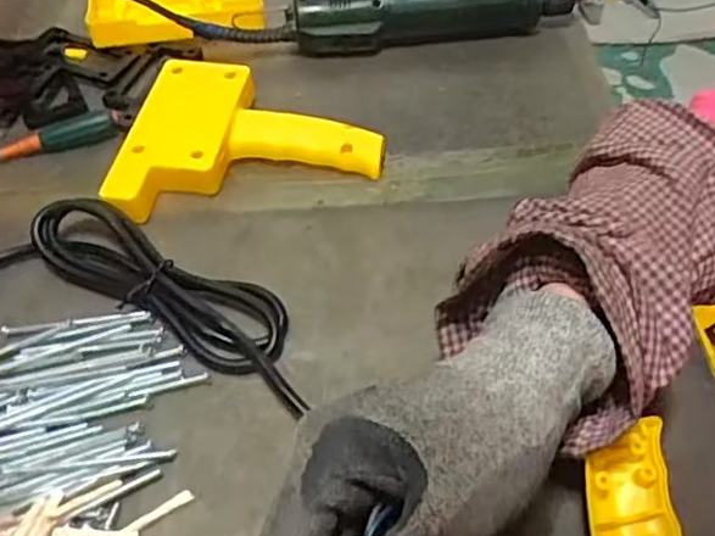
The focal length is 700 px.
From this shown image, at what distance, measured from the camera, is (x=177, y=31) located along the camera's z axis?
501 millimetres

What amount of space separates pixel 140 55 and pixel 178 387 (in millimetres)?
290

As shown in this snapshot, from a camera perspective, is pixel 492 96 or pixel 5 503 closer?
pixel 5 503

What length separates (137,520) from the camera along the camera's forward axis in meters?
0.31

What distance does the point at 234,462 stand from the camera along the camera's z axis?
33.0 cm

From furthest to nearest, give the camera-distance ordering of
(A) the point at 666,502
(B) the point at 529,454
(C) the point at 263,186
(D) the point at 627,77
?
(D) the point at 627,77 → (C) the point at 263,186 → (A) the point at 666,502 → (B) the point at 529,454

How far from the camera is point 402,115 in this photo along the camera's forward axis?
0.48m

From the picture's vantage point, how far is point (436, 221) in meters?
0.42

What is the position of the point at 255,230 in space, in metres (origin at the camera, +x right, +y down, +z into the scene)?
(-0.059, -0.022, 0.413)

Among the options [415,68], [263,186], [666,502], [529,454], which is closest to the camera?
[529,454]

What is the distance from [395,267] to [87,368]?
0.17m

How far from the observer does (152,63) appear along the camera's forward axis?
1.689 ft

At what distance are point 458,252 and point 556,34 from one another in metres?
0.23

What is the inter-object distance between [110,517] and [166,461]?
32mm

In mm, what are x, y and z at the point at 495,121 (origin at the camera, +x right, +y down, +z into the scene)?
(94, -100, 470)

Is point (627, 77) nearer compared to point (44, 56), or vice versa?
point (44, 56)

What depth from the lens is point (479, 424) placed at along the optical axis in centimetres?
22.1

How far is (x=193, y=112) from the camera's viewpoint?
1.476 feet

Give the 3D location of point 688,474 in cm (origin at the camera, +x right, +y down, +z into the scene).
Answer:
(15.0, 9.4, 31.2)

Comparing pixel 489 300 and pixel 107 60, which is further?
pixel 107 60

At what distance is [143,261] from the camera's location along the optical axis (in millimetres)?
389

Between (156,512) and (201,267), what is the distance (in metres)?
0.13

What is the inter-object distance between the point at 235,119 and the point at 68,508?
0.25 meters
